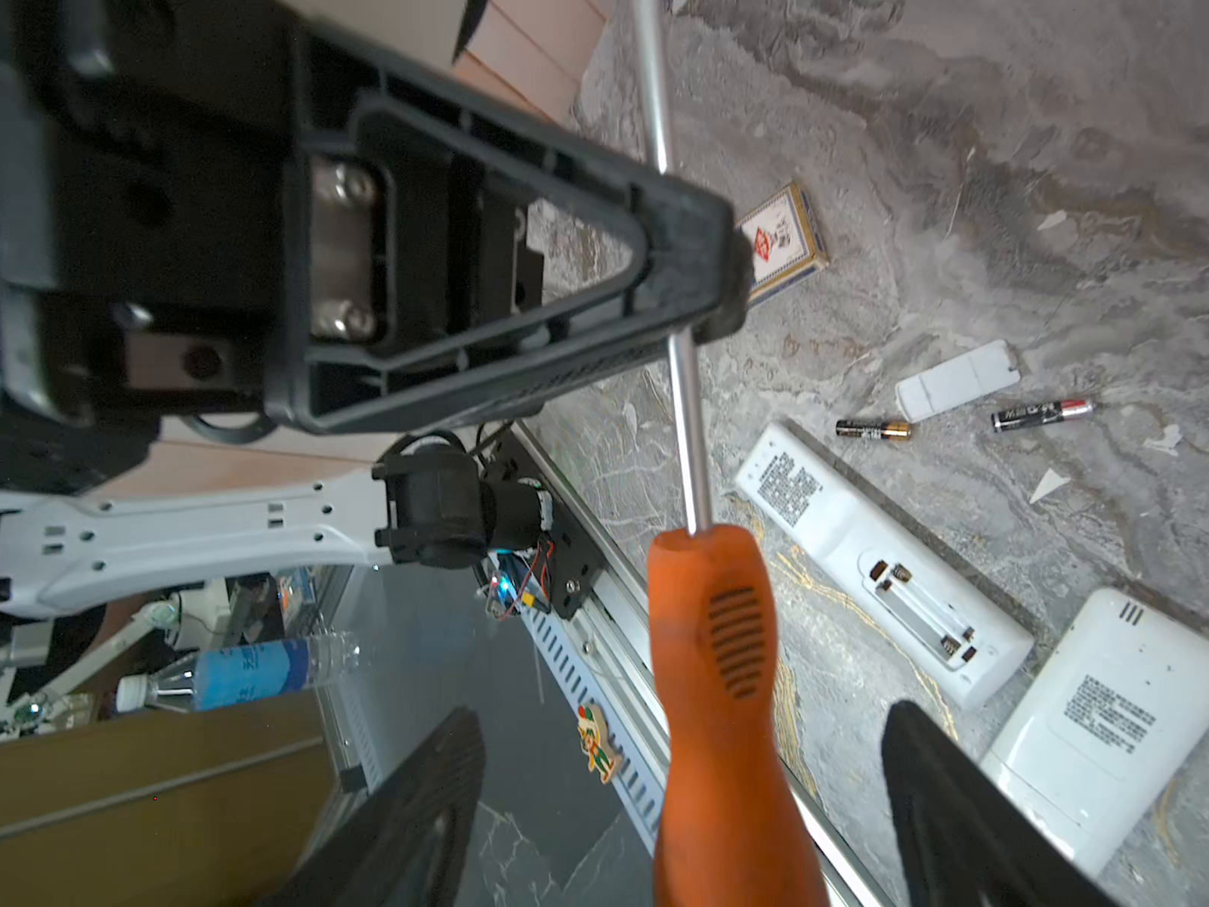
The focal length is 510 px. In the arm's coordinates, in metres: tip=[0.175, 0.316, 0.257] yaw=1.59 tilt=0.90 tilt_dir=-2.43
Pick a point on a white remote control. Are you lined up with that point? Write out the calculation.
White remote control: at (871, 541)
Where the gripper would land if lowered vertically: (935, 609)
Gap right in the picture ~ -0.030 m
Gap up in the picture ~ 0.033 m
Picture right, in the arm's axes = (cos(yaw), sin(yaw)) = (cos(1.59), sin(1.59)) = (-0.019, 1.000)
Picture up, in the arm's axes = (-sin(yaw), cos(yaw)) = (-1.000, -0.019)
Move = gap right * picture right + gap up * picture up = -0.030 * (-0.019, 1.000) + 0.033 * (-1.000, -0.019) = (-0.032, -0.031) m
Target = tip + move = (0.175, 0.316) + (-0.032, -0.031) = (0.143, 0.285) m
Distance to move = sqrt((-0.032)**2 + (-0.031)**2) = 0.045 m
Lined up (within 0.02 m)? 0.045 >= 0.02, so no
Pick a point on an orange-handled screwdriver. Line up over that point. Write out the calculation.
Orange-handled screwdriver: at (715, 652)
Where the gripper would land if lowered vertically: (935, 609)
Gap right in the picture ~ 0.018 m, after correcting for the viewing angle (in raw pixels, the point is left of the landing spot)
Gap up in the picture ~ 0.018 m, after correcting for the viewing angle (in raw pixels, the point is below the landing spot)
Picture right, in the arm's axes = (cos(yaw), sin(yaw)) = (cos(1.59), sin(1.59)) = (-0.019, 1.000)
Picture up, in the arm's axes = (-sin(yaw), cos(yaw)) = (-1.000, -0.019)
Move = gap right * picture right + gap up * picture up = 0.018 * (-0.019, 1.000) + 0.018 * (-1.000, -0.019) = (-0.018, 0.018) m
Target = tip + move = (0.175, 0.316) + (-0.018, 0.018) = (0.157, 0.334) m
Distance to move = sqrt((-0.018)**2 + 0.018**2) = 0.025 m
Lined up already (within 0.02 m)? 0.025 >= 0.02, so no
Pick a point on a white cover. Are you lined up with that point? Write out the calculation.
White cover: at (956, 379)
Where the gripper would land if lowered vertically: (935, 609)
Gap right in the picture ~ 0.019 m
Gap up in the picture ~ 0.118 m
Picture right, in the arm's axes = (cos(yaw), sin(yaw)) = (cos(1.59), sin(1.59)) = (-0.019, 1.000)
Picture up, in the arm's axes = (-sin(yaw), cos(yaw)) = (-1.000, -0.019)
Move = gap right * picture right + gap up * picture up = 0.019 * (-0.019, 1.000) + 0.118 * (-1.000, -0.019) = (-0.118, 0.017) m
Target = tip + move = (0.175, 0.316) + (-0.118, 0.017) = (0.057, 0.333) m
Distance to move = sqrt((-0.118)**2 + 0.017**2) = 0.119 m
Lined up (within 0.02 m)? 0.119 >= 0.02, so no
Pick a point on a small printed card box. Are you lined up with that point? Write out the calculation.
Small printed card box: at (783, 239)
Where the gripper would land if lowered vertically: (935, 609)
Gap right in the picture ~ -0.076 m
Gap up in the picture ~ 0.225 m
Picture right, in the arm's axes = (cos(yaw), sin(yaw)) = (cos(1.59), sin(1.59)) = (-0.019, 1.000)
Picture up, in the arm's axes = (-sin(yaw), cos(yaw)) = (-1.000, -0.019)
Move = gap right * picture right + gap up * picture up = -0.076 * (-0.019, 1.000) + 0.225 * (-1.000, -0.019) = (-0.224, -0.080) m
Target = tip + move = (0.175, 0.316) + (-0.224, -0.080) = (-0.049, 0.236) m
Distance to move = sqrt((-0.224)**2 + (-0.080)**2) = 0.238 m
Lined up (within 0.02 m)? 0.238 >= 0.02, so no
